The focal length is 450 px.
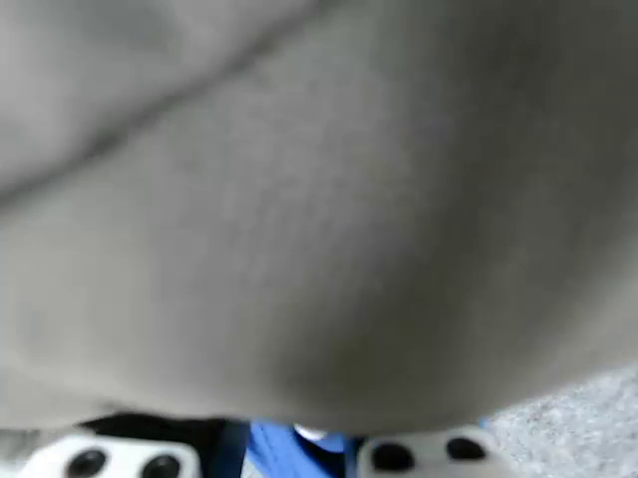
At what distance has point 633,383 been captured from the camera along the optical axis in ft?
0.467
